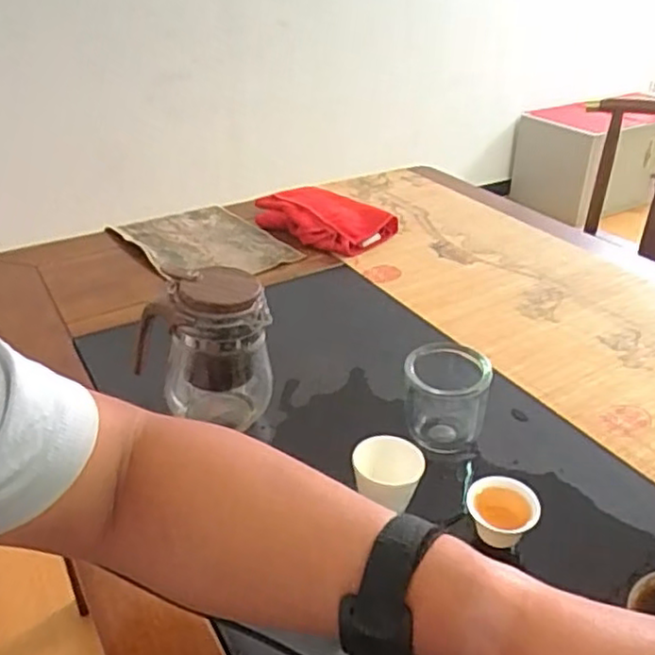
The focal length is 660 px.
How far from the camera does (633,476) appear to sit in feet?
1.812

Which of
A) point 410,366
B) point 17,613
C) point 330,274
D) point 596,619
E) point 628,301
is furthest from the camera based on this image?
point 17,613

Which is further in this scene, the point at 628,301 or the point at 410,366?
the point at 628,301

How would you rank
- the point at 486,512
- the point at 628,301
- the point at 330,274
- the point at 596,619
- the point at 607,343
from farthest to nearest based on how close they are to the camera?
the point at 330,274 > the point at 628,301 > the point at 607,343 > the point at 486,512 > the point at 596,619

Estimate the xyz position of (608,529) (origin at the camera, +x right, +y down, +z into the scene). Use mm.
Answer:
(222, 160, 526)

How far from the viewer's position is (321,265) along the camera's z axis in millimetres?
897

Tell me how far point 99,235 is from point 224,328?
0.512 meters

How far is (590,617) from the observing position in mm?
295

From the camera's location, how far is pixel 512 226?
38.84 inches

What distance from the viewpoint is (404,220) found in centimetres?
101.6

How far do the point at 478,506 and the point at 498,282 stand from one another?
15.00 inches

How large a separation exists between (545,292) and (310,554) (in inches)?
22.70

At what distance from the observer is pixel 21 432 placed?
12.06 inches

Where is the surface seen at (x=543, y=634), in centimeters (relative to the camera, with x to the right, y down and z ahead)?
(9.3, 13.2, 28.8)

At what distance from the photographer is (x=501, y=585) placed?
302 mm

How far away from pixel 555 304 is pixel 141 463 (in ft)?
1.885

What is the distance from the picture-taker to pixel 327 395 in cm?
65.8

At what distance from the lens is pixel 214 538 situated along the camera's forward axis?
34.3cm

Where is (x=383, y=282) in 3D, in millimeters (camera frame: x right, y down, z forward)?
(72, -58, 836)

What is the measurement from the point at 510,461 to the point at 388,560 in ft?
0.964

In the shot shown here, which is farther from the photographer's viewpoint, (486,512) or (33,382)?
(486,512)

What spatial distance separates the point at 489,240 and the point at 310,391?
0.410 m

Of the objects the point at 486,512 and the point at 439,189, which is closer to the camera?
the point at 486,512
